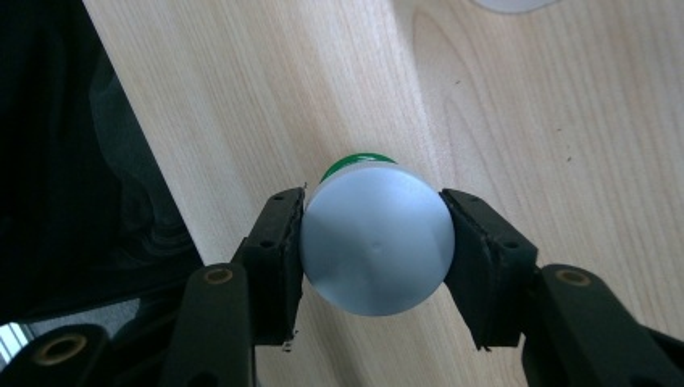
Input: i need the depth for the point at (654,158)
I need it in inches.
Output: Approximately 6.1 inches.
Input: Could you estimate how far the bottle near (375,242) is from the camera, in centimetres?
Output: 8.4 centimetres or so.
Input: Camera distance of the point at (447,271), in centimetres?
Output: That's 8.9 centimetres.
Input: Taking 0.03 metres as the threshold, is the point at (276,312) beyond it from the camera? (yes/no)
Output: Yes.
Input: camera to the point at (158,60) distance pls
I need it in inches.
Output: Approximately 6.1 inches.
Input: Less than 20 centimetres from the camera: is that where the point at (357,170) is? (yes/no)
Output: Yes.
